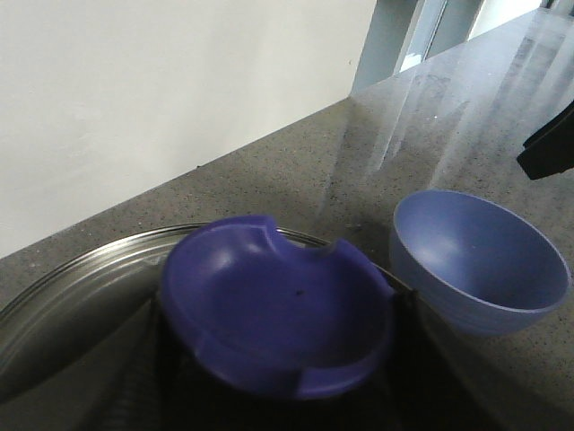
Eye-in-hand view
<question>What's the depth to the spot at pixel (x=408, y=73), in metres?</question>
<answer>Approximately 0.909 metres.</answer>
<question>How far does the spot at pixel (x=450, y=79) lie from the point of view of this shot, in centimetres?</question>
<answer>About 92.2 centimetres from the camera.</answer>
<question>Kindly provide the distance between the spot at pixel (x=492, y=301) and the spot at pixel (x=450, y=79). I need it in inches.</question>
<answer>Straight line: 25.1 inches.</answer>
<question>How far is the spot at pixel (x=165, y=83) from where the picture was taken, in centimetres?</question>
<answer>Somewhere near 40.3 centimetres.</answer>
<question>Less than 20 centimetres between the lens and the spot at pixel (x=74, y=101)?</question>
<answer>Nope</answer>
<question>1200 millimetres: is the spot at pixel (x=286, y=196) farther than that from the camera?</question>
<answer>Nope</answer>
